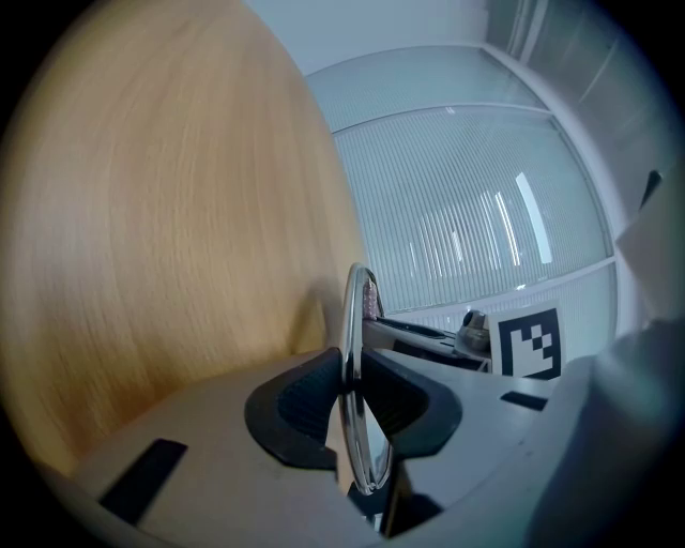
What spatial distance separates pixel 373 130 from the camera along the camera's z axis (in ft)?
2.327

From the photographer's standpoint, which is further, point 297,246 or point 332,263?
point 332,263

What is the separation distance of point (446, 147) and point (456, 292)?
705mm

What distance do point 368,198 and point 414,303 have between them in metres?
0.520

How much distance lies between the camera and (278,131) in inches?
6.51

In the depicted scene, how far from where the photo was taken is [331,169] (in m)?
0.393

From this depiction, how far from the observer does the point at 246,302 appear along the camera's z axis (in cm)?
10.1

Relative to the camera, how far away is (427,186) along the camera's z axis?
63.5 centimetres

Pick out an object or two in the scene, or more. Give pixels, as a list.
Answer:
- glass pot lid (356, 311)

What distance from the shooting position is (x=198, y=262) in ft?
0.236

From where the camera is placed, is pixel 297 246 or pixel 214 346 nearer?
pixel 214 346

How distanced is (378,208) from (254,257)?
0.691 metres

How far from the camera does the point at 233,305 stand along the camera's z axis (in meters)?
0.091

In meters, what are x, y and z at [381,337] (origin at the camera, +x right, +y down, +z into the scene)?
(0.036, 0.063, 0.149)

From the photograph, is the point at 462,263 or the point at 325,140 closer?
the point at 325,140

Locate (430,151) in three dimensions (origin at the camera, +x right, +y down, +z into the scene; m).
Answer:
(0.421, -0.593, 0.624)

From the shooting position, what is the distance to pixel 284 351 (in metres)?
0.126

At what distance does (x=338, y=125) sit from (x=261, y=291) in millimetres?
1107
